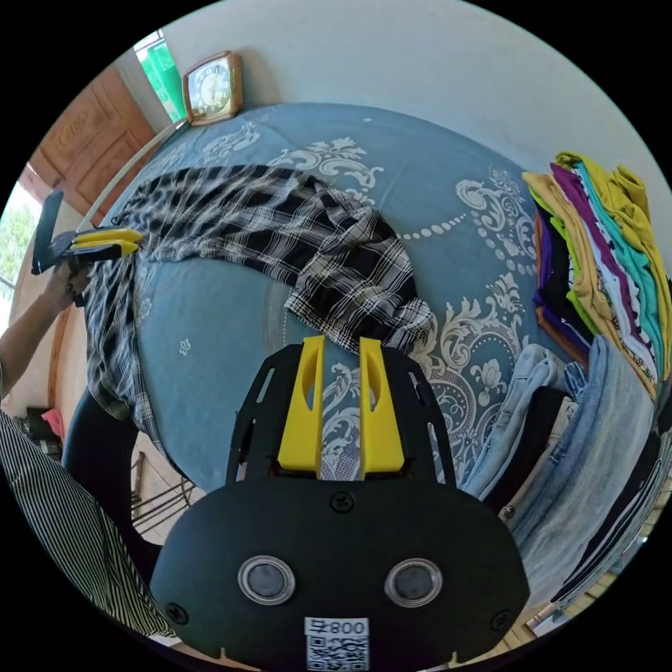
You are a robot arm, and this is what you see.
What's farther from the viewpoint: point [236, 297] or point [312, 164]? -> point [312, 164]
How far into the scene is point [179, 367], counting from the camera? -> 219 mm
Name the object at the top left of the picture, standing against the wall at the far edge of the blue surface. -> It is a clock with a brown frame.
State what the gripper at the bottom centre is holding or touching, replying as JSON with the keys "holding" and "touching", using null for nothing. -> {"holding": null, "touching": null}
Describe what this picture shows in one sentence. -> A wide-angle view from a black gripper with yellow fingers shows a plaid garment spread on a blue patterned cover, with piles of folded clothes on the right and a person's arm with another gripper on the left.
